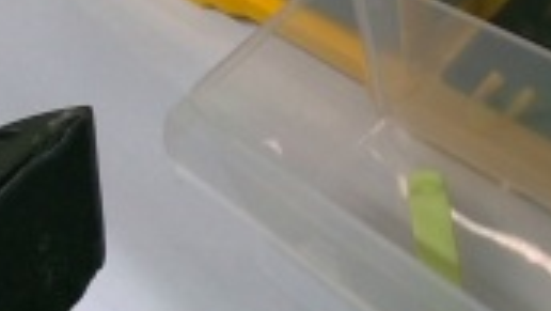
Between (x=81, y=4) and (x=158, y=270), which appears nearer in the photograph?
(x=158, y=270)

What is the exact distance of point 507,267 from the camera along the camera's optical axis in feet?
0.798

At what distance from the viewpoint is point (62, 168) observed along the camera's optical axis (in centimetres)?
8.3

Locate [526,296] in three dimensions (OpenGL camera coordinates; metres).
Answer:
(0.087, -0.048, -0.236)

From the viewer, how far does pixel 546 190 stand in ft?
0.763

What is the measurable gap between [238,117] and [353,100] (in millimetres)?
63

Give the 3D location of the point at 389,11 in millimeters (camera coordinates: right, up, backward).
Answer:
(36, 45, -212)

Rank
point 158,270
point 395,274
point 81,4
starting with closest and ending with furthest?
point 395,274
point 158,270
point 81,4

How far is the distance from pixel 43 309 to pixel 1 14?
351mm

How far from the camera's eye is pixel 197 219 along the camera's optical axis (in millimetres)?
288

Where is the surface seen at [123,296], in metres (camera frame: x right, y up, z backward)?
(-0.055, -0.051, -0.276)

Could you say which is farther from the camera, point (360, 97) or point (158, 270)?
point (158, 270)

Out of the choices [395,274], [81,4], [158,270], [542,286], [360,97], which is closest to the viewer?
[395,274]

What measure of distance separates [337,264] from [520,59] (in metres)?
0.076

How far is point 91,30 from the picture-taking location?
37.1 centimetres

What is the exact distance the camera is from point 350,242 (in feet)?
0.510

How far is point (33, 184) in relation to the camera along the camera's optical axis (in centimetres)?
7.7

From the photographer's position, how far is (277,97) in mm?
219

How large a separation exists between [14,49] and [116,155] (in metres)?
0.104

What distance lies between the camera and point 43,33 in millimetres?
379

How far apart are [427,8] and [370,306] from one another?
0.089 meters

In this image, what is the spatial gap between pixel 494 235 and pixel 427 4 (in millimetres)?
99

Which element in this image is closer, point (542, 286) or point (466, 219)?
point (542, 286)
